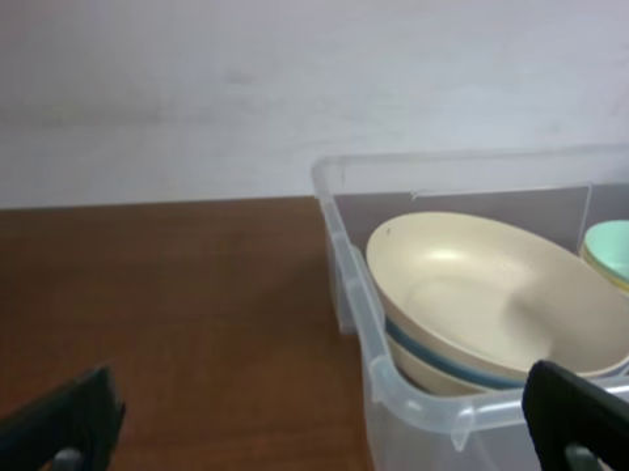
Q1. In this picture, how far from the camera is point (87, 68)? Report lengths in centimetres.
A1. ~53.8 centimetres

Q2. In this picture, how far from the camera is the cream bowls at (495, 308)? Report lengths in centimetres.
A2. ~37.2 centimetres

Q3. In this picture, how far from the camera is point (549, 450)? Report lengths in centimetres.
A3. ~8.4 centimetres

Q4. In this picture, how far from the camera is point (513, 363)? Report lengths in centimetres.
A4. ~31.1 centimetres

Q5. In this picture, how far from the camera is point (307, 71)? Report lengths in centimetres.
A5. ~55.5 centimetres

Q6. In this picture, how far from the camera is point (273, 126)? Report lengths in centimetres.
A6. ~58.7 centimetres

